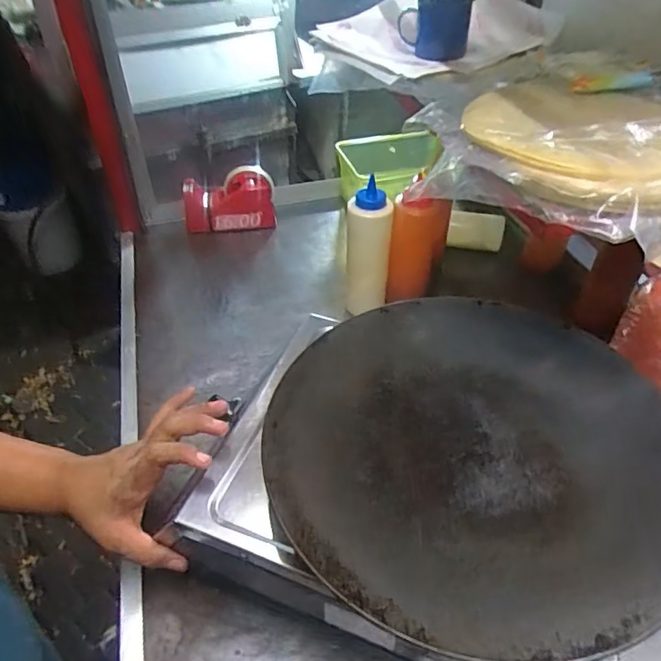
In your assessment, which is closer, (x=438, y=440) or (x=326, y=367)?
(x=438, y=440)

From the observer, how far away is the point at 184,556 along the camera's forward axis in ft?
1.559

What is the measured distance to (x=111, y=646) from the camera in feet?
4.544

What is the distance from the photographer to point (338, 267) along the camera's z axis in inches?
34.52

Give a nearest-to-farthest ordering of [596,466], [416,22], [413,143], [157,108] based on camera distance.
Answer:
[596,466]
[416,22]
[413,143]
[157,108]

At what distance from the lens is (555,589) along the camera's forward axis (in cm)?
35.1

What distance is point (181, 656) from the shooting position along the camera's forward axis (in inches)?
18.45

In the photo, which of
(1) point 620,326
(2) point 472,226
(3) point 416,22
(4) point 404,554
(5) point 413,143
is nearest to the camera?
(4) point 404,554

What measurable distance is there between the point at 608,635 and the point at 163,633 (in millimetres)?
366

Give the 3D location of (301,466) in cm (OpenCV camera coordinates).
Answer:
(-2.3, 10.8, 42.7)

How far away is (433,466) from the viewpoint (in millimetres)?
436

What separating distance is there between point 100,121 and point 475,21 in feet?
2.086

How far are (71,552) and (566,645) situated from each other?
1.628 metres

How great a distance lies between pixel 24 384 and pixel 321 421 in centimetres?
206.2

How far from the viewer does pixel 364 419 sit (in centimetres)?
46.6

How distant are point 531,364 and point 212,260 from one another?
0.587 m

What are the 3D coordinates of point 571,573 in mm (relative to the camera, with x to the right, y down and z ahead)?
(162, 163, 360)

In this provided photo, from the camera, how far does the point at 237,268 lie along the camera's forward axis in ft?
2.931

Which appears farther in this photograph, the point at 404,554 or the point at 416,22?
the point at 416,22

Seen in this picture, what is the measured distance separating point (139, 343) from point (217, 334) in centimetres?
10.7

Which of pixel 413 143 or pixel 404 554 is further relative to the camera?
pixel 413 143

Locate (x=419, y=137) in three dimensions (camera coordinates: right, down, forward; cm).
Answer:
(17.3, -37.6, 104.9)

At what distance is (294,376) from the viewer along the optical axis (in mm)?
490
